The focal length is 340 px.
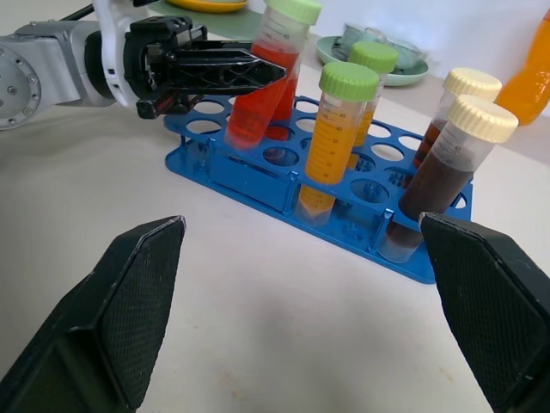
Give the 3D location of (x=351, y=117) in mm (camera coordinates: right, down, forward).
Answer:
(50, -54, 209)

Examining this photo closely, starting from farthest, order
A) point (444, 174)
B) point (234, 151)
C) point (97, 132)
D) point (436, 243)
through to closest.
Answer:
point (97, 132) → point (234, 151) → point (444, 174) → point (436, 243)

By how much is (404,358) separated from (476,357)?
0.14 m

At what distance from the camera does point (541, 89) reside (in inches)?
18.74

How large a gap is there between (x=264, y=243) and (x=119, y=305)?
0.19m

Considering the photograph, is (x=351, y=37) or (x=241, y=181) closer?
(x=241, y=181)

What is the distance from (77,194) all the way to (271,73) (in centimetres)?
17.5

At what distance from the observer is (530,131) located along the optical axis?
50.1 cm

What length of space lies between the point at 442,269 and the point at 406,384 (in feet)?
0.41

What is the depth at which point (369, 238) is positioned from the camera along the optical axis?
0.26 meters

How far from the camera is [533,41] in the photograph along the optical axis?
0.45 metres

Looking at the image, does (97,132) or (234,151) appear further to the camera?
(97,132)

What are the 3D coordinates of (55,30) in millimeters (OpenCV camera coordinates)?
(-151, -123, 235)

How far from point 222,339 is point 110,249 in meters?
0.14

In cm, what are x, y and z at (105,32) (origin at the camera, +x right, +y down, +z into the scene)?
(-10.6, -11.1, 21.6)

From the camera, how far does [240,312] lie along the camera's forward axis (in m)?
0.21

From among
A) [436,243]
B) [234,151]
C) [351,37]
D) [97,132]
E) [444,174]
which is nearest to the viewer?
[436,243]

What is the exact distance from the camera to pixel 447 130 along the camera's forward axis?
0.632 ft

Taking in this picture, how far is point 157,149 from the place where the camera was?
1.061ft

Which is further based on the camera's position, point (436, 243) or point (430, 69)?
point (430, 69)

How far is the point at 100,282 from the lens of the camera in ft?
0.21

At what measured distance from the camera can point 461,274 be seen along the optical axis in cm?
7.9

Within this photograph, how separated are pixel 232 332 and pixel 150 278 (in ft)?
0.43
